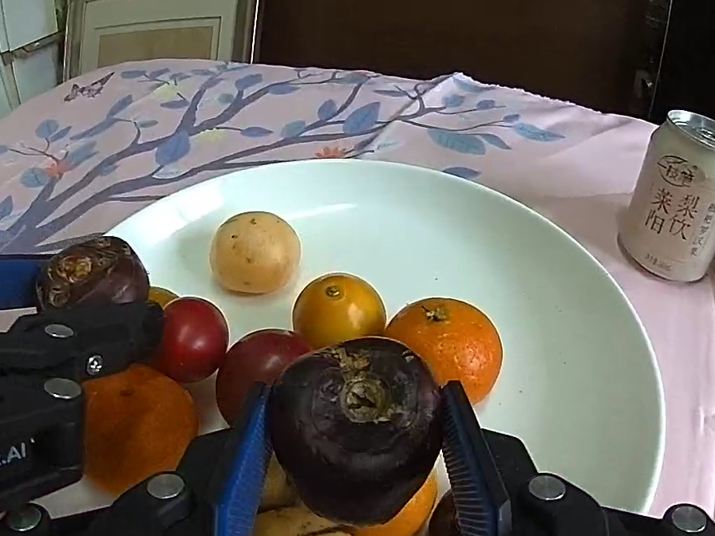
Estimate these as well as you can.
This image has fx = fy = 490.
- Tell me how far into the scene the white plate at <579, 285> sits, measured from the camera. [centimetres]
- Approx. 21.1 cm.
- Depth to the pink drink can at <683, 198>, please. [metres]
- Approx. 0.223 m.
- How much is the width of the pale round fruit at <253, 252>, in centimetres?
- Approx. 4.3 cm.
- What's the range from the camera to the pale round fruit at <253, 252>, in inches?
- Approx. 8.5 in.
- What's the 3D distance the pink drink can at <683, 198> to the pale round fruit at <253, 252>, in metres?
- Approx. 0.225 m.
